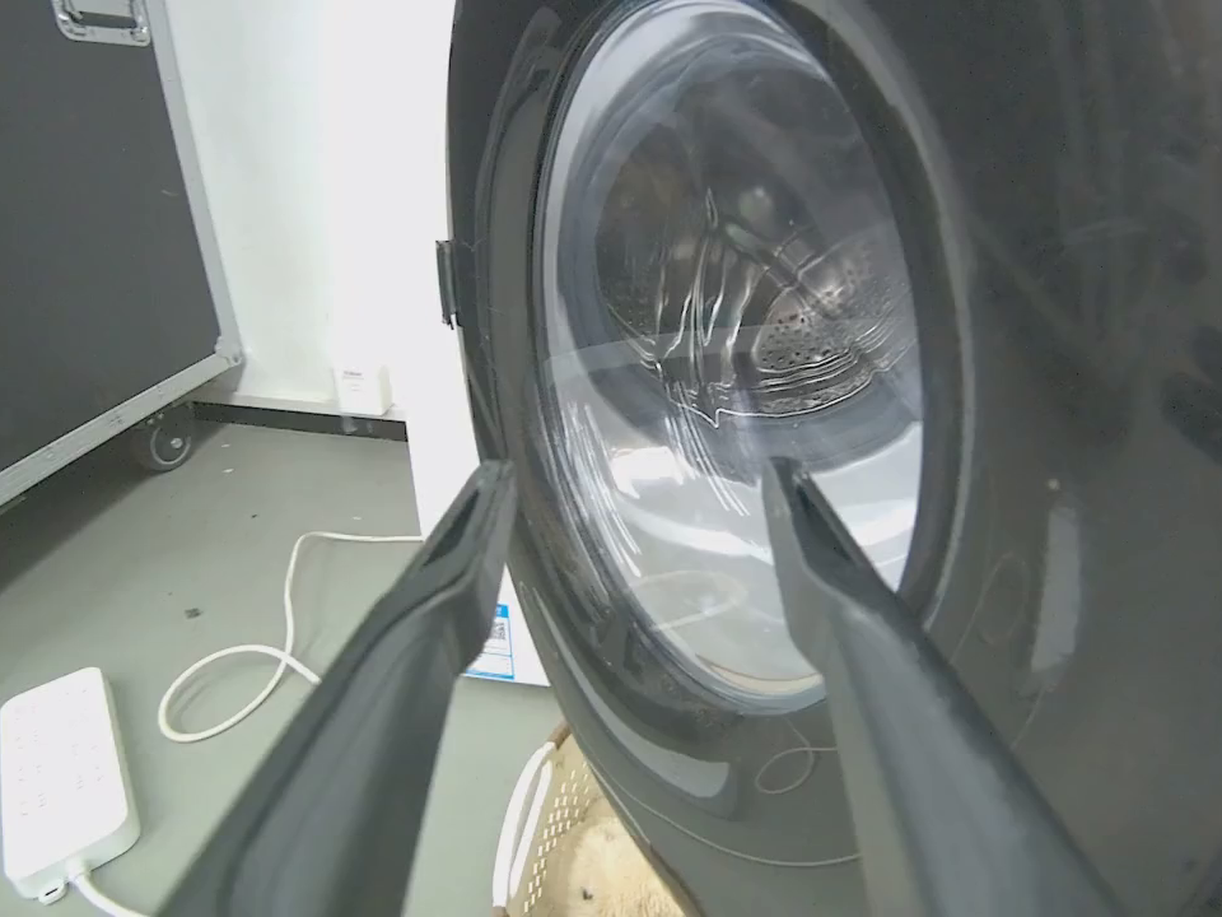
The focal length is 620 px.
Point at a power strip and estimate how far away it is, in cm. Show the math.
Position in the image: (68, 797)
Edge pixels: (1, 800), (124, 772)
Span in pixels = sqrt((124 - 1)**2 + (800 - 772)**2) = 126 px
Actual span ~ 10.9 cm
Depth = focal length * actual span / span in pixels = 620 * 10.9 / 126 = 53.6 cm
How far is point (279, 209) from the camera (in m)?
1.019
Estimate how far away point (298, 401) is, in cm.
119.8
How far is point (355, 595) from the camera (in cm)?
82.0
